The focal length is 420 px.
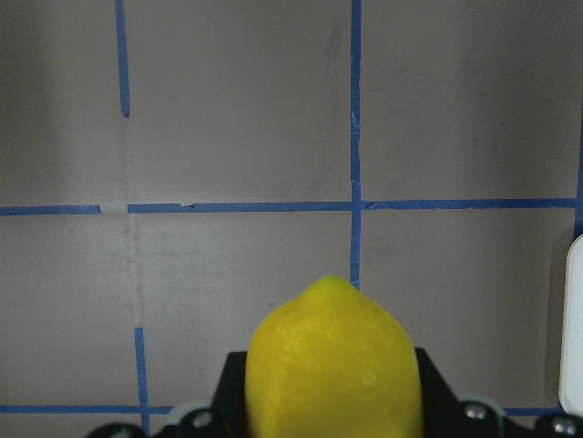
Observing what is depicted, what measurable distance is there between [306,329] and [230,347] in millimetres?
385

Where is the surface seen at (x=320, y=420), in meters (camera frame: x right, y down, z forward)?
(0.007, 0.055, 0.115)

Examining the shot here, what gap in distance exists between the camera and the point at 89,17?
43.7 cm

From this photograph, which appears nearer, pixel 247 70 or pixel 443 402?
pixel 443 402

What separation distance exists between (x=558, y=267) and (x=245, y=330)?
35.1cm

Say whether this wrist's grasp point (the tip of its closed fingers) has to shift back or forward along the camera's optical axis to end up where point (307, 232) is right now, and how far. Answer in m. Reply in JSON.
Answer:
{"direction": "forward", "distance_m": 0.302}

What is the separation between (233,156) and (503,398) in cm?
40.8

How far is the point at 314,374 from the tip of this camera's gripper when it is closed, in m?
0.045

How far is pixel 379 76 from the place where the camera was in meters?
0.437

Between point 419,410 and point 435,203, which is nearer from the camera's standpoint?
point 419,410

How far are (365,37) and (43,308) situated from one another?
464 millimetres

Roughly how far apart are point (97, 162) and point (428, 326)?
40.6 centimetres

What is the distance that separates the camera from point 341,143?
1.470 feet

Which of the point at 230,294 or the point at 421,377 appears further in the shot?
the point at 230,294

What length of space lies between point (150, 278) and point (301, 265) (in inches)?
6.70

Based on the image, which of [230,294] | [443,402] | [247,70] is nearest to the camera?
[443,402]

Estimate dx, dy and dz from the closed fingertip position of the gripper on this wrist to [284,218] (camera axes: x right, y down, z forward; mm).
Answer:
(-21, -58, 301)

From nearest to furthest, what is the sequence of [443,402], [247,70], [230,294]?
1. [443,402]
2. [247,70]
3. [230,294]

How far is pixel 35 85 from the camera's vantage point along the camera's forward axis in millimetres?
449

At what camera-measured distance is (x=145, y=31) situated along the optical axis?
1.437 ft

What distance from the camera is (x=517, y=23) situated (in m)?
0.425

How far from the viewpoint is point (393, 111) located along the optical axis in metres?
0.441

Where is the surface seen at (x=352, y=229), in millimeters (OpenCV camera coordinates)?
(65, 11, 461)

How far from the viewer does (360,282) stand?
0.469 meters

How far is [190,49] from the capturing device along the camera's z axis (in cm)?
43.9

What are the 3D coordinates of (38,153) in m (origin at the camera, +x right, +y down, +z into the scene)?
(-0.277, -0.071, 0.459)

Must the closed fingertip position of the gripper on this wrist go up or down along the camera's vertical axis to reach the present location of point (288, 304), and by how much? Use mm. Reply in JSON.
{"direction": "up", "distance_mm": 30}
